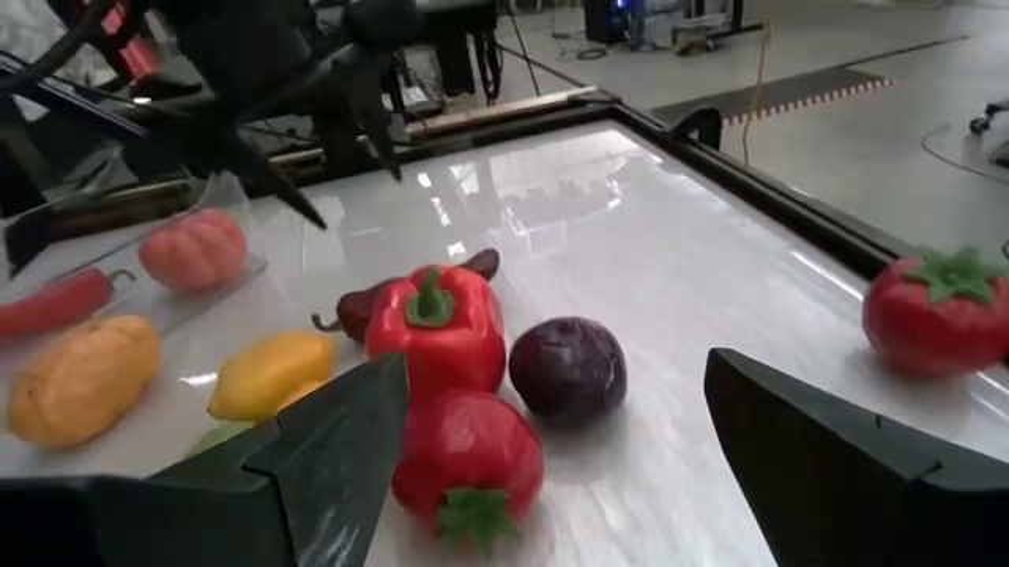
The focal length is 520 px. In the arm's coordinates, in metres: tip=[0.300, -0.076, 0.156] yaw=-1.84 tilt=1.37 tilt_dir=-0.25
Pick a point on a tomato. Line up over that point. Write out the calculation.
Tomato: pixel (937, 298)
Spot straight below the gripper: below the picture
Gap right in the picture ~ 0.190 m
Gap up in the picture ~ 0.130 m
Picture right, in the arm's axes = (cos(yaw), sin(yaw)) = (cos(-1.84), sin(-1.84)) = (-0.266, -0.964)
Picture up, in the arm's axes = (-sin(yaw), cos(yaw)) = (0.964, -0.266)
Move = gap right * picture right + gap up * picture up = 0.190 * (-0.266, -0.964) + 0.130 * (0.964, -0.266) = (0.075, -0.218) m
Goal = tip + move = (0.300, -0.076) + (0.075, -0.218) = (0.375, -0.294) m
Distance to move = sqrt(0.075**2 + (-0.218)**2) = 0.231 m
Already lined up (within 0.02 m)? 0.231 >= 0.02, so no
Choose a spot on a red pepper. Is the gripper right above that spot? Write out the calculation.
Red pepper: pixel (435, 317)
Spot straight below the gripper: below the picture
Gap right in the picture ~ -0.061 m
Gap up in the picture ~ 0.140 m
Picture right, in the arm's axes = (cos(yaw), sin(yaw)) = (cos(-1.84), sin(-1.84)) = (-0.266, -0.964)
Picture up, in the arm's axes = (-sin(yaw), cos(yaw)) = (0.964, -0.266)
Move = gap right * picture right + gap up * picture up = -0.061 * (-0.266, -0.964) + 0.140 * (0.964, -0.266) = (0.151, 0.022) m
Goal = tip + move = (0.300, -0.076) + (0.151, 0.022) = (0.451, -0.054) m
Distance to move = sqrt(0.151**2 + 0.022**2) = 0.153 m
Lined up (within 0.02 m)? 0.153 >= 0.02, so no
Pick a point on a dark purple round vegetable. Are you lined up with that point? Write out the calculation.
Dark purple round vegetable: pixel (565, 363)
Spot straight below the gripper: below the picture
Gap right in the picture ~ 0.004 m
Gap up in the picture ~ 0.120 m
Picture right, in the arm's axes = (cos(yaw), sin(yaw)) = (cos(-1.84), sin(-1.84)) = (-0.266, -0.964)
Picture up, in the arm's axes = (-sin(yaw), cos(yaw)) = (0.964, -0.266)
Move = gap right * picture right + gap up * picture up = 0.004 * (-0.266, -0.964) + 0.120 * (0.964, -0.266) = (0.115, -0.036) m
Goal = tip + move = (0.300, -0.076) + (0.115, -0.036) = (0.415, -0.112) m
Distance to move = sqrt(0.115**2 + (-0.036)**2) = 0.121 m
Lined up (within 0.02 m)? 0.121 >= 0.02, so no
